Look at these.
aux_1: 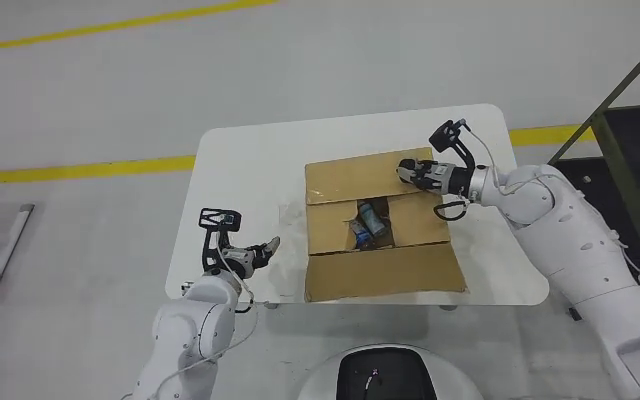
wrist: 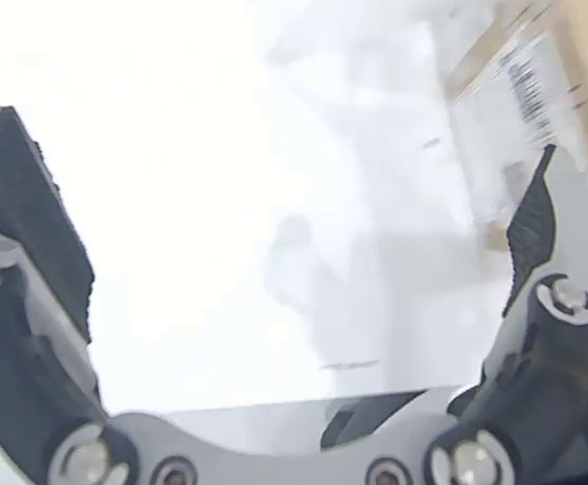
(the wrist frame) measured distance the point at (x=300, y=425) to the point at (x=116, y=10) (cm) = 29.9
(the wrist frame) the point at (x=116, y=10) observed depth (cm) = 32.4
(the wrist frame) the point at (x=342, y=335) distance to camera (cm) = 33.1
